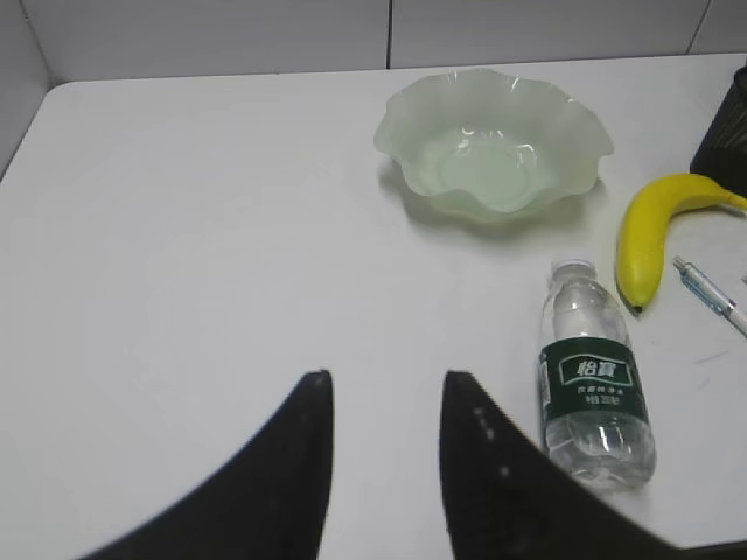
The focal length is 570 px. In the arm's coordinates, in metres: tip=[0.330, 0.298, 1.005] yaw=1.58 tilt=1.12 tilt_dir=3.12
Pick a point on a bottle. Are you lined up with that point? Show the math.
Bottle: at (594, 373)
Where the gripper would land if lowered straight down: below the image
Offset right in the image ≈ 0.139 m
Offset up in the image ≈ 0.130 m
Image right, in the arm's axes = (cos(yaw), sin(yaw)) = (cos(1.58), sin(1.58)) = (-0.009, 1.000)
Image up, in the arm's axes = (-sin(yaw), cos(yaw)) = (-1.000, -0.009)
Move = offset right × image right + offset up × image up = 0.139 × (-0.009, 1.000) + 0.130 × (-1.000, -0.009) = (-0.131, 0.138) m
Goal = tip + move = (0.330, 0.298) + (-0.131, 0.138) = (0.199, 0.436) m
Length of the move = √((-0.131)² + 0.138²) = 0.190 m
Lined up (within 0.02 m)? 0.190 ≥ 0.02, so no
